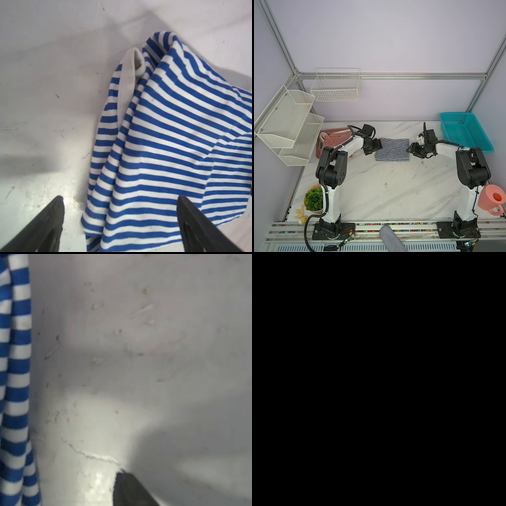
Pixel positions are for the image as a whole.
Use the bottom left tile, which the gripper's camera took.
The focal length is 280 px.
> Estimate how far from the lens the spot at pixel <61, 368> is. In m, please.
0.112 meters
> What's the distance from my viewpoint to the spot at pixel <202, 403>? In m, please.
0.100 meters
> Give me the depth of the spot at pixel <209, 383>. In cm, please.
9.8 centimeters
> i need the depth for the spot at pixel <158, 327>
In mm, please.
97 millimeters
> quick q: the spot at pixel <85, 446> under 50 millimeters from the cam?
No
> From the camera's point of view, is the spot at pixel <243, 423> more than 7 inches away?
No
